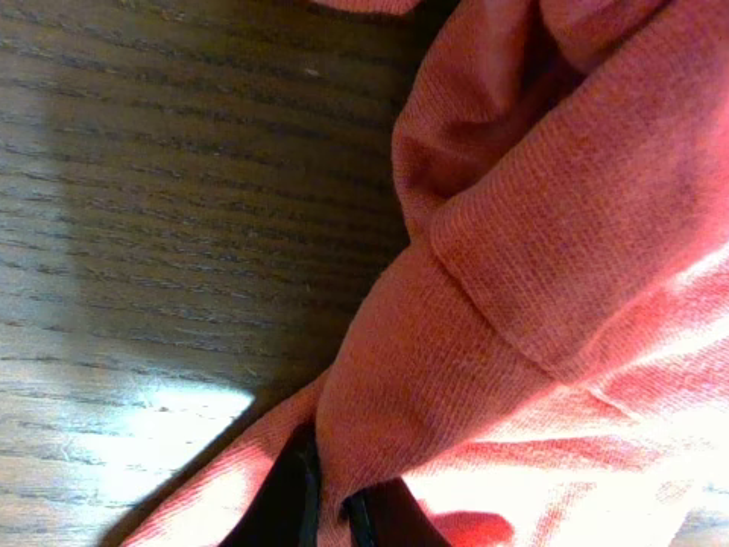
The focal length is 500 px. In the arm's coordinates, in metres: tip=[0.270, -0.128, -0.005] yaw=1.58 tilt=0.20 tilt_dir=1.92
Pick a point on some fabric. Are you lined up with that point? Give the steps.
Fabric: at (574, 366)
Spot straight below the gripper: (321, 422)
Error right in the image ≈ 0.040 m
Error up in the image ≈ 0.023 m
Image right, in the arm's axes = (cos(yaw), sin(yaw)) = (cos(1.58), sin(1.58)) = (-0.009, 1.000)
Image up, in the arm's axes = (-sin(yaw), cos(yaw)) = (-1.000, -0.009)
Move = error right × image right + error up × image up = 0.040 × (-0.009, 1.000) + 0.023 × (-1.000, -0.009) = (-0.023, 0.040) m
Goal = tip + move = (0.270, -0.128) + (-0.023, 0.040) = (0.247, -0.088) m
Distance to move = √((-0.023)² + 0.040²) = 0.046 m
Lined up (within 0.02 m)? 0.046 ≥ 0.02, so no
